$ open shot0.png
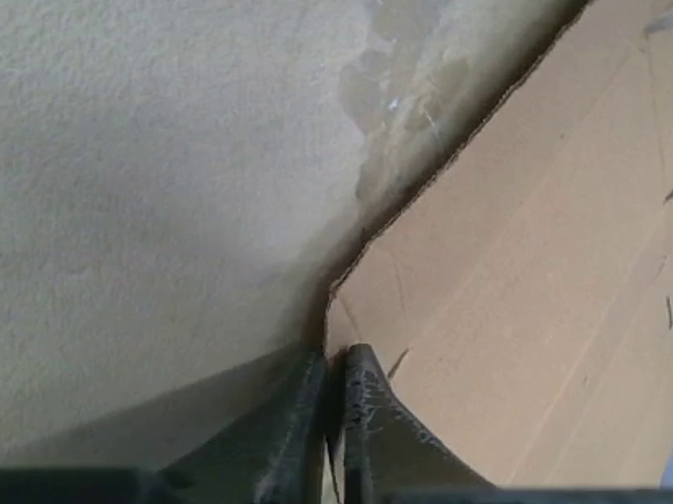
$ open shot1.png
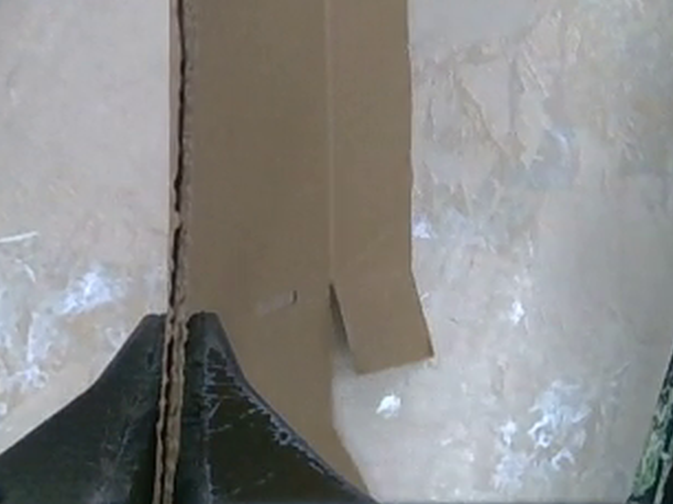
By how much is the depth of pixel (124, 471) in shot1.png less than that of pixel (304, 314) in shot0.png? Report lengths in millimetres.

70 millimetres.

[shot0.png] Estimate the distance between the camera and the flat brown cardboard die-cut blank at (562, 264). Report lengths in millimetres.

241 millimetres.

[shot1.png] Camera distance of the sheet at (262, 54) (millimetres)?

296 millimetres.

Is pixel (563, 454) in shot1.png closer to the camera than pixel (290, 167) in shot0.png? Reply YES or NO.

NO.

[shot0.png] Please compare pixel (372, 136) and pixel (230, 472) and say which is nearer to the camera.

Pixel (230, 472).

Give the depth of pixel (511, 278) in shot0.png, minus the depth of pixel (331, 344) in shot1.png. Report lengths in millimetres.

-145 millimetres.

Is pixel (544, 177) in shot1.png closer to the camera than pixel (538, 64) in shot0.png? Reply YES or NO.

NO.

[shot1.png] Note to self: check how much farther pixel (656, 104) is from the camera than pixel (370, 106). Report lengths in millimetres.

67 millimetres.

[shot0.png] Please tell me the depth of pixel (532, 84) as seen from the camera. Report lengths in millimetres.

192 millimetres.

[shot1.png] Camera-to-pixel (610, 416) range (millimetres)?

388 millimetres.

